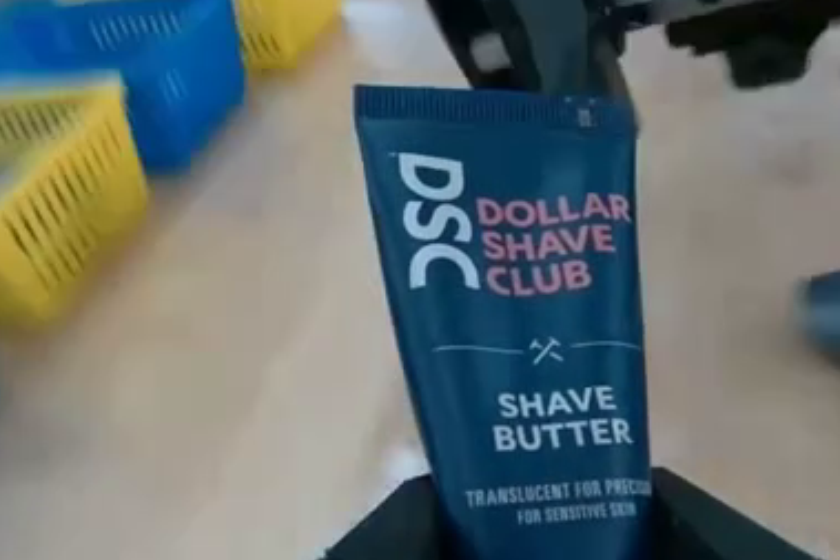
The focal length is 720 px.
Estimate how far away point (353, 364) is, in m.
0.249
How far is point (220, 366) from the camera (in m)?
0.261
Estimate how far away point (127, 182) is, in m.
0.334
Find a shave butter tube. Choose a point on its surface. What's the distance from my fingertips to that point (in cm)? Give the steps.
Where the fingertips would meet: pixel (546, 495), depth: about 11.0 cm
Shave butter tube: pixel (519, 339), depth: about 8.5 cm
Ahead = object depth - fingertip depth = 8.5 - 11.0 = -2.5 cm
Right of the fingertips: about -0.5 cm
Down from the fingertips: about -2.3 cm
Straight-line distance = sqrt(ahead^2 + right^2 + down^2) = sqrt((-2.5)^2 + (-0.5)^2 + (-2.3)^2) = 3.4 cm
